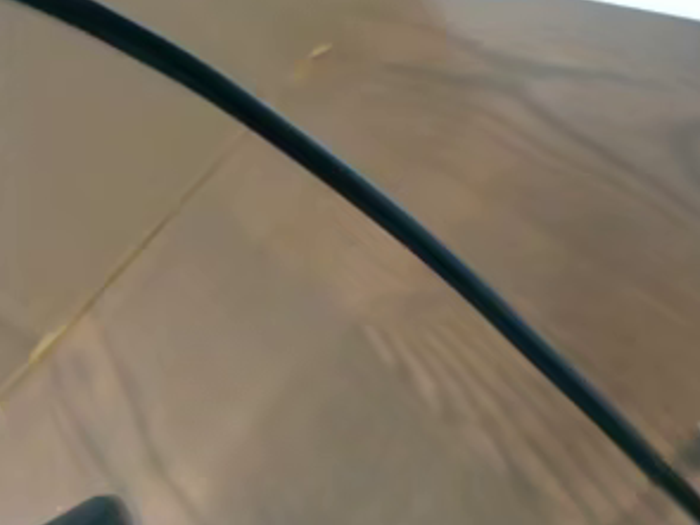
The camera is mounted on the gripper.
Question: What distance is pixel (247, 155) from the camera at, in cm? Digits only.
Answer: 90.4

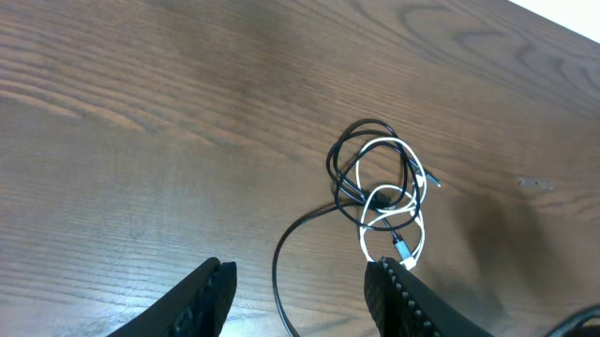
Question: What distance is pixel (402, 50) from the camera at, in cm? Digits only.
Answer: 44.2

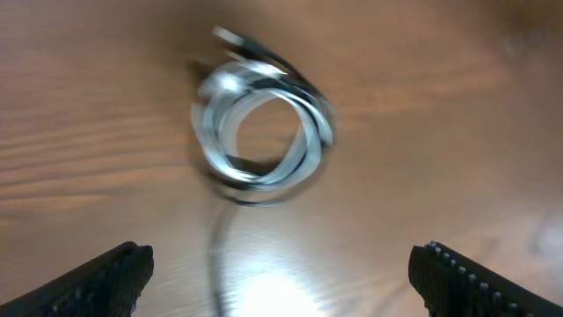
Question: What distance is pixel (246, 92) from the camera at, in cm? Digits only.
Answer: 28.3

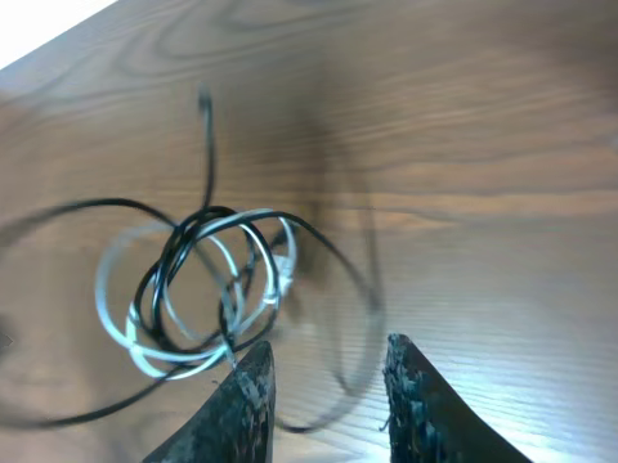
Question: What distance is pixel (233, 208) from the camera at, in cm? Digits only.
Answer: 42.8

